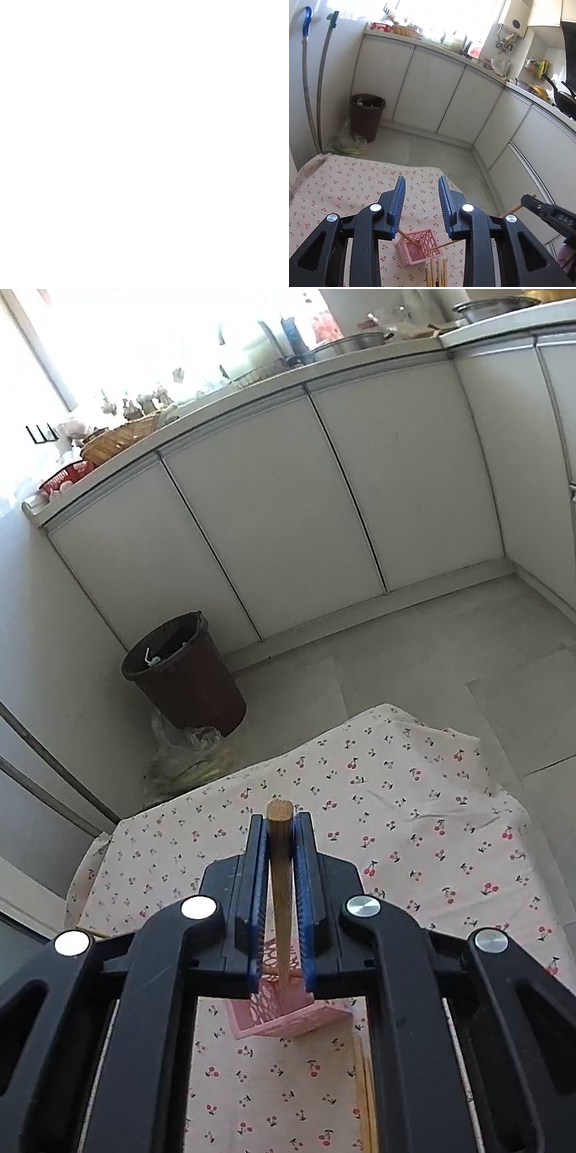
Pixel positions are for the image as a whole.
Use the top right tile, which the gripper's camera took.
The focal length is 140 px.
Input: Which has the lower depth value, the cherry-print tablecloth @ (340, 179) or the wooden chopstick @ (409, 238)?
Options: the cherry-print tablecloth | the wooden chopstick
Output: the wooden chopstick
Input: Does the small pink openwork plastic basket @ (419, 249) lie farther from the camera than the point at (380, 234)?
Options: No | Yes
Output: Yes
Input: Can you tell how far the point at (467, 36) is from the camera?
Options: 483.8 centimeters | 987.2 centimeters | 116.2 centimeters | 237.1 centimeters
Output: 116.2 centimeters
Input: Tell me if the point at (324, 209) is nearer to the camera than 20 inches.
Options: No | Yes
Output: Yes
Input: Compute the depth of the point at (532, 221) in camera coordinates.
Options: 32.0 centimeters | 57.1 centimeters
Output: 57.1 centimeters
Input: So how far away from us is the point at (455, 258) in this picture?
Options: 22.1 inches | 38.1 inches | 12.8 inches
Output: 12.8 inches
